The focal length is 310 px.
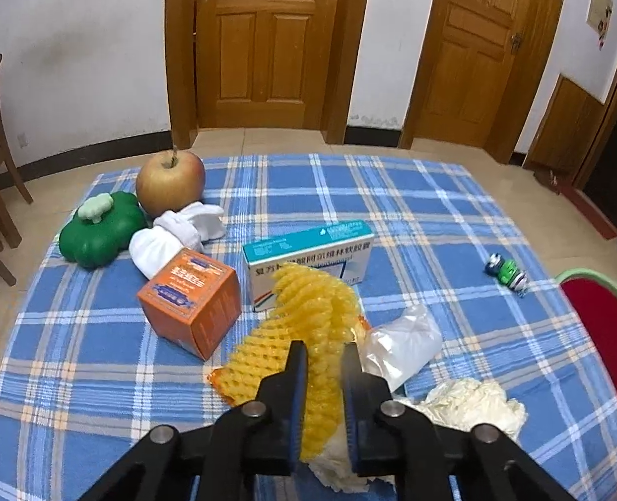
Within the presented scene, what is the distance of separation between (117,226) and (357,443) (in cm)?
26.2

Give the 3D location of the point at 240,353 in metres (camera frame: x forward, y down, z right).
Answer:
(0.147, 0.052, -0.035)

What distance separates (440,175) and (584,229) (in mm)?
2007

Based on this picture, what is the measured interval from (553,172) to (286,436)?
2943mm

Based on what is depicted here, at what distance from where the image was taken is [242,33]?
139.3cm

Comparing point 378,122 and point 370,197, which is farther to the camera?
point 378,122

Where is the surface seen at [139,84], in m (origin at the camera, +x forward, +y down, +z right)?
(1.250, -0.886, -0.896)

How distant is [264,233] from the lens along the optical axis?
0.272 m

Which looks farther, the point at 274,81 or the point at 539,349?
the point at 274,81

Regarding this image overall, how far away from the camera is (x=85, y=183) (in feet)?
4.346

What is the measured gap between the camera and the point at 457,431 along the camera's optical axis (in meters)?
0.066

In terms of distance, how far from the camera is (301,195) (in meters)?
0.320

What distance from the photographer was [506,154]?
1873mm

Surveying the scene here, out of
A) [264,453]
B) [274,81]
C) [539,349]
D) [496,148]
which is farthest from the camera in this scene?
[496,148]

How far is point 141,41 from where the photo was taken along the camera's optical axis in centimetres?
108.4

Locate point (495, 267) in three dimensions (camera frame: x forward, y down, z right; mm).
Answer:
(251, 14, 177)

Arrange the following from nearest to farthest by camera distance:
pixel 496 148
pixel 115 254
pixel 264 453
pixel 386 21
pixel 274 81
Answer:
1. pixel 264 453
2. pixel 115 254
3. pixel 386 21
4. pixel 274 81
5. pixel 496 148

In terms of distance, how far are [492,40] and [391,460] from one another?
2348 millimetres

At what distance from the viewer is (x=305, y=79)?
1606mm

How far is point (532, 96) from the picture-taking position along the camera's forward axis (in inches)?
59.18

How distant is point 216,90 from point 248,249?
181.9cm

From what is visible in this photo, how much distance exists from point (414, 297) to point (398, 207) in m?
0.124

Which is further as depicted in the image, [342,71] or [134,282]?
[342,71]
